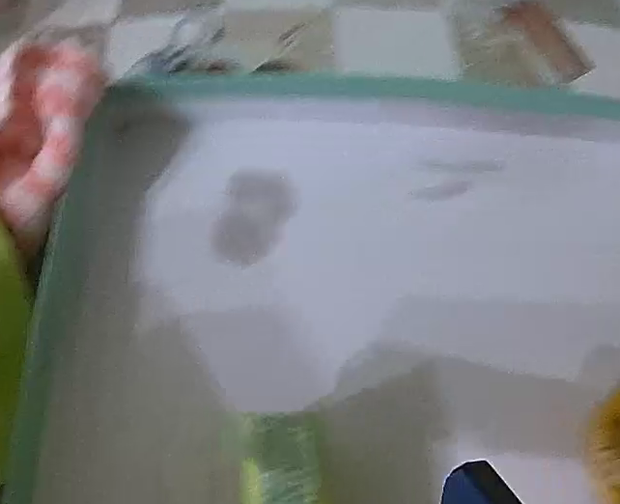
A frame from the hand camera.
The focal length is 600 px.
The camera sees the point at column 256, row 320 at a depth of 223 mm.
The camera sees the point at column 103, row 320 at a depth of 221 mm.
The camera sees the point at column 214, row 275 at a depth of 231 mm.
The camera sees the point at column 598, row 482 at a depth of 187 mm.
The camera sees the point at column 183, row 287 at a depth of 229 mm.
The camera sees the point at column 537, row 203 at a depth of 249 mm.
